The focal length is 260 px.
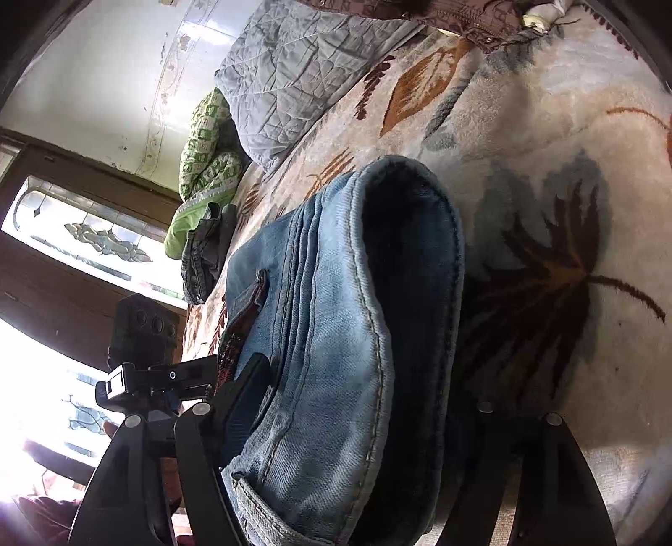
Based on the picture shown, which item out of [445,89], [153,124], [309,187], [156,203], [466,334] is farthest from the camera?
[156,203]

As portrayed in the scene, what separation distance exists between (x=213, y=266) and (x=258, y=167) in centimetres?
29.9

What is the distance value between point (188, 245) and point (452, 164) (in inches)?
22.48

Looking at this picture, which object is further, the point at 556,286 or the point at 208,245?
the point at 208,245

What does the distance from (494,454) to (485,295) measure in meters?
0.07

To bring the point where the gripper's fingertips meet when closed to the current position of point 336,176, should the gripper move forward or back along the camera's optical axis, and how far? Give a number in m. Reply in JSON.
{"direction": "forward", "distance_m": 0.151}

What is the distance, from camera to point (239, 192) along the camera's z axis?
26.90 inches

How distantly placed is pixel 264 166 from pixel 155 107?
854 mm

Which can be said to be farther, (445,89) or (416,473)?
(445,89)

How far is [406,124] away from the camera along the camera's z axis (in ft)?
0.68

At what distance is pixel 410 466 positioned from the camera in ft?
0.27

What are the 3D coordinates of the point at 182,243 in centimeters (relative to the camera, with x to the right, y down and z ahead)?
(-54.6, -15.6, 76.6)

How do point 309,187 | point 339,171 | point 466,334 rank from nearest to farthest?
point 466,334
point 339,171
point 309,187

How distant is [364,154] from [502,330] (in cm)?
22.5

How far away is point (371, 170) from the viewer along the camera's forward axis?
0.09 m

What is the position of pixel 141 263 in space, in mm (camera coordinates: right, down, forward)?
(-983, -128, 995)

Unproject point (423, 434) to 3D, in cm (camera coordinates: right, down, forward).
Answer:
(3.2, 5.6, 8.5)

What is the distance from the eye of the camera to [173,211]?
1134 mm

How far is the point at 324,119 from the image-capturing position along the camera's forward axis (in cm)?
37.1

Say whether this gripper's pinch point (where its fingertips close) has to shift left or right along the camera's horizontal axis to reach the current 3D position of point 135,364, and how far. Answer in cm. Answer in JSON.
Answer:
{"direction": "left", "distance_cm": 18.8}

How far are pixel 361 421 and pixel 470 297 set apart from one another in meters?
0.08

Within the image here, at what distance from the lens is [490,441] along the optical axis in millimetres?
80

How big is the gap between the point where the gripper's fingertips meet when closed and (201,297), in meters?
0.58

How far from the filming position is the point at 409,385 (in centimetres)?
9.2

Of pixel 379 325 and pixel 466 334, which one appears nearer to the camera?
pixel 379 325

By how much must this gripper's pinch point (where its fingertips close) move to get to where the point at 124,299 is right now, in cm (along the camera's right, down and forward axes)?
(-20.4, -2.6, 5.2)

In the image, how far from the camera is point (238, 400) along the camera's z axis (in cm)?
8.8
